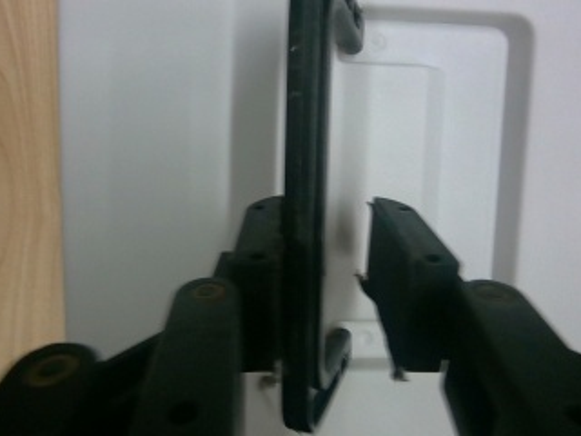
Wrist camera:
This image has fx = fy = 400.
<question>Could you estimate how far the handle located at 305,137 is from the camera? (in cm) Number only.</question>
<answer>7.3</answer>
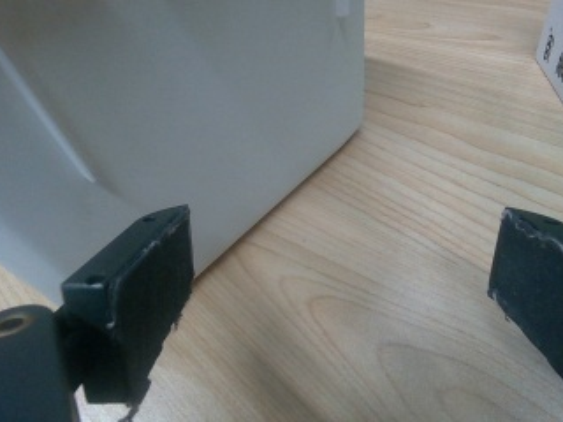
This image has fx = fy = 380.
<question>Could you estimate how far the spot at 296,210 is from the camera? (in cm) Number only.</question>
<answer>17.3</answer>
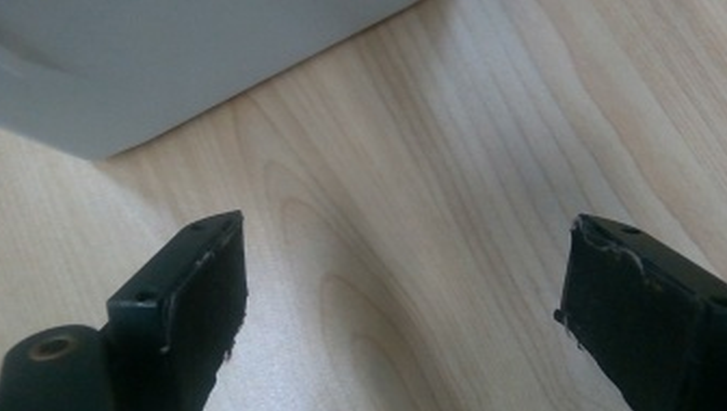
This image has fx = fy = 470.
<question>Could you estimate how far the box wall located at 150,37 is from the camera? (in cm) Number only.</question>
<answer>11.8</answer>
